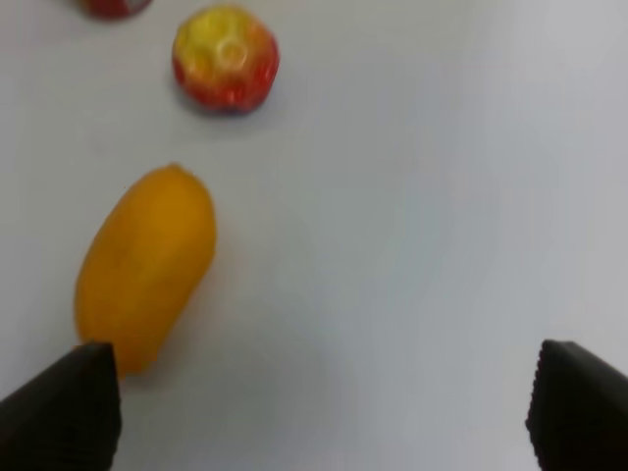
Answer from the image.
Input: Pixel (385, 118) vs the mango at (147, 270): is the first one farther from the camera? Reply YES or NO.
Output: YES
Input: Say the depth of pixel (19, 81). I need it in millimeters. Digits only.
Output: 446
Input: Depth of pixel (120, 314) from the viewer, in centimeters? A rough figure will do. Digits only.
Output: 28
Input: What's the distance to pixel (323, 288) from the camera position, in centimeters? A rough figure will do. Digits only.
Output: 36
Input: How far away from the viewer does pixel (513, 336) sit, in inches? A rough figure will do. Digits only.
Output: 13
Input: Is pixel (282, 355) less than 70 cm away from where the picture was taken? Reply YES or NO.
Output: YES
